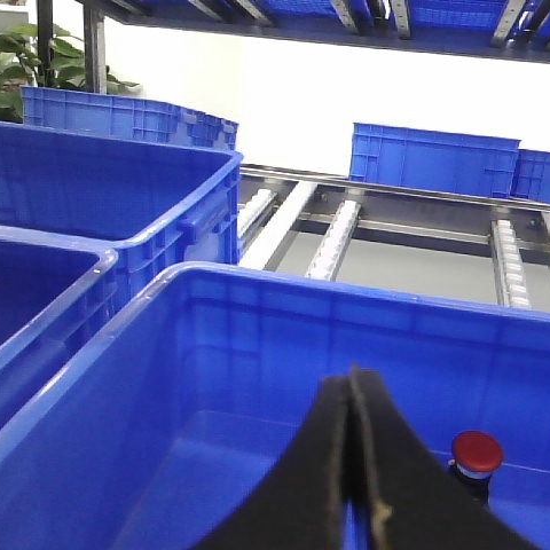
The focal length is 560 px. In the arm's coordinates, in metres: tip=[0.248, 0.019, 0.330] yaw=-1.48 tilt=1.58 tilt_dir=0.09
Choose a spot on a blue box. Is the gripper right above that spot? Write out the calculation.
Blue box: at (148, 440)
Where the gripper would land: below the image
Error right in the image ~ -0.141 m
Error up in the image ~ 0.289 m
Image right, in the arm's axes = (cos(yaw), sin(yaw)) = (cos(-1.48), sin(-1.48)) = (0.091, -0.996)
Image up, in the arm's axes = (-sin(yaw), cos(yaw)) = (0.996, 0.091)
Move = error right * image right + error up * image up = -0.141 * (0.091, -0.996) + 0.289 * (0.996, 0.091) = (0.275, 0.167) m
Target = tip + move = (0.248, 0.019) + (0.275, 0.167) = (0.523, 0.186) m
Distance to move = sqrt(0.275**2 + 0.167**2) = 0.322 m
Lined up (within 0.02 m)? 0.322 >= 0.02, so no
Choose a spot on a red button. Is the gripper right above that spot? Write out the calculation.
Red button: at (476, 452)
Where the gripper would land: below the image
Error right in the image ~ 0.118 m
Error up in the image ~ 0.261 m
Image right, in the arm's axes = (cos(yaw), sin(yaw)) = (cos(-1.48), sin(-1.48)) = (0.091, -0.996)
Image up, in the arm's axes = (-sin(yaw), cos(yaw)) = (0.996, 0.091)
Move = error right * image right + error up * image up = 0.118 * (0.091, -0.996) + 0.261 * (0.996, 0.091) = (0.271, -0.094) m
Target = tip + move = (0.248, 0.019) + (0.271, -0.094) = (0.519, -0.075) m
Distance to move = sqrt(0.271**2 + (-0.094)**2) = 0.287 m
Lined up (within 0.02 m)? 0.287 >= 0.02, so no
